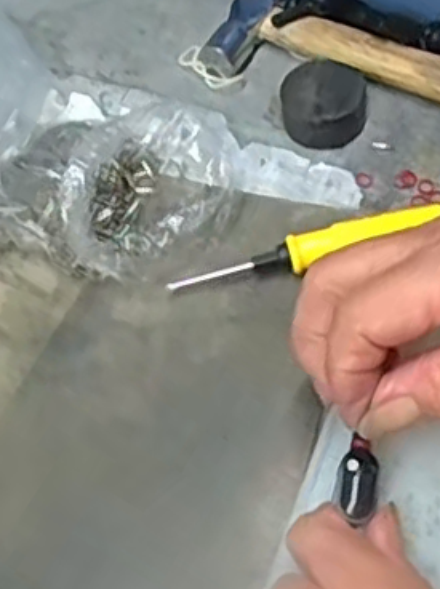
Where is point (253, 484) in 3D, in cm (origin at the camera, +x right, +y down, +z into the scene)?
(1.3, 6.6, 33.0)

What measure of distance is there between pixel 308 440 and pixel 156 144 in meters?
0.146

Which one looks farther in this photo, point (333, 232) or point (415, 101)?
point (415, 101)

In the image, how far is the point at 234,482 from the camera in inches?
13.06

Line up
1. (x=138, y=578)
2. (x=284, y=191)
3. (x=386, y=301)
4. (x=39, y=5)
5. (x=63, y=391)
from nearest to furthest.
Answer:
(x=386, y=301) → (x=138, y=578) → (x=63, y=391) → (x=284, y=191) → (x=39, y=5)

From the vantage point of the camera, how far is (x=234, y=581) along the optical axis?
0.315 meters

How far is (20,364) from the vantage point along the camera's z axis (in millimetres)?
366

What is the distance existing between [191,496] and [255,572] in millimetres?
35

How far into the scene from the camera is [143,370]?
1.163ft

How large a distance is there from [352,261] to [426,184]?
0.119 metres

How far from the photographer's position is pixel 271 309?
0.366 m

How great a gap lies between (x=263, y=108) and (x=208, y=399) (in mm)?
147

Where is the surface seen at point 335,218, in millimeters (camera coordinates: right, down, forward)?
(49, -33, 381)

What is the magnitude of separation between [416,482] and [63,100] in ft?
0.811

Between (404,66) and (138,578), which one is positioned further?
(404,66)

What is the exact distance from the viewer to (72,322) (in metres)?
0.370

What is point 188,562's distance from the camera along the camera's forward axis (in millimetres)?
321

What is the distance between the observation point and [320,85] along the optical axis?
39.6 centimetres

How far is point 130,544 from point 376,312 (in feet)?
0.416

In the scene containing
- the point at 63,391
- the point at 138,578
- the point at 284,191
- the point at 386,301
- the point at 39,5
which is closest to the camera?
the point at 386,301

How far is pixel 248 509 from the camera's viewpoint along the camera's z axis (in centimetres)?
32.6

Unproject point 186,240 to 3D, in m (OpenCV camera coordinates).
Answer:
(-0.014, -0.023, 0.377)

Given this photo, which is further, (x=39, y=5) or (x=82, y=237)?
(x=39, y=5)
